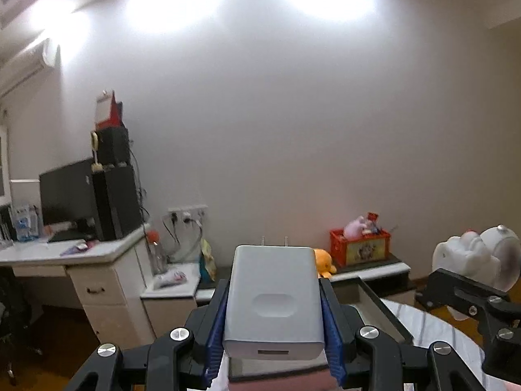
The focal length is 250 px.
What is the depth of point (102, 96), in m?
1.03
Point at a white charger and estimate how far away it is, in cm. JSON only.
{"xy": [273, 315], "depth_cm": 9.0}
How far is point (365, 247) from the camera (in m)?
1.36
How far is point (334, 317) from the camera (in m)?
0.08
